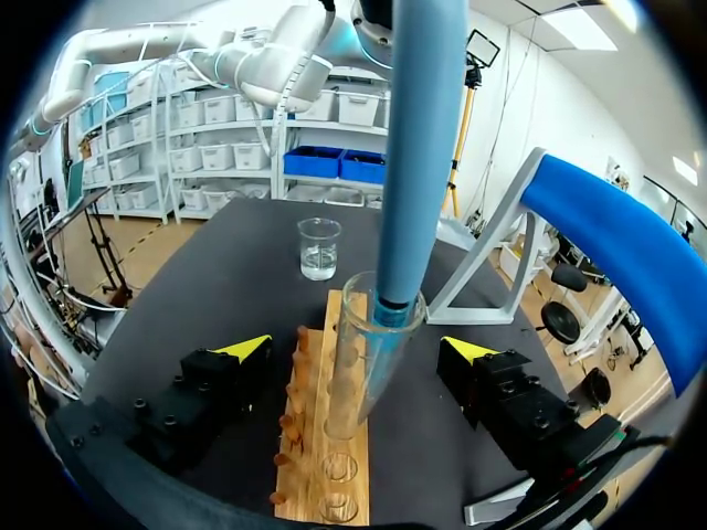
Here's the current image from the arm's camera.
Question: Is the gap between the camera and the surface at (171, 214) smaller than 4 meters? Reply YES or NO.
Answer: YES

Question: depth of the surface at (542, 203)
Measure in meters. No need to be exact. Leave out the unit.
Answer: 0.18

